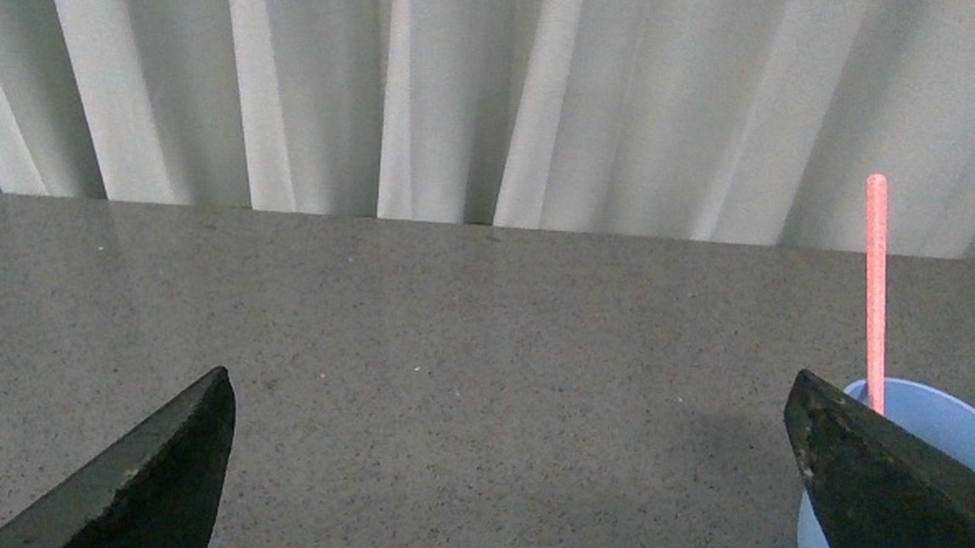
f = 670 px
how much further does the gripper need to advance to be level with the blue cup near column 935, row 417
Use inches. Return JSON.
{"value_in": 6.8}
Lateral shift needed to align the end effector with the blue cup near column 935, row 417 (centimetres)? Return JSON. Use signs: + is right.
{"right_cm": 24.5}
